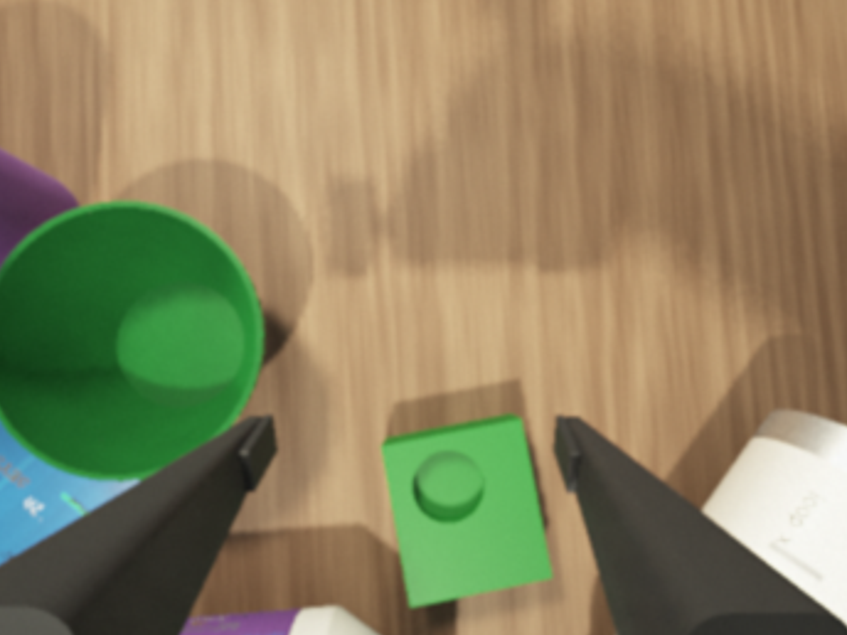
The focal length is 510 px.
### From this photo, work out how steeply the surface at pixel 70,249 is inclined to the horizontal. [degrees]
about 70 degrees

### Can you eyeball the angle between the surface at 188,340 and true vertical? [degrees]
about 90 degrees

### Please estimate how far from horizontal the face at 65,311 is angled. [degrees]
about 63 degrees

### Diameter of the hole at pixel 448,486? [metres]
about 0.030 m

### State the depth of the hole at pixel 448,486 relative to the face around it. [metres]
about 0.008 m

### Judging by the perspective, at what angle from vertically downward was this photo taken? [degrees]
about 5 degrees

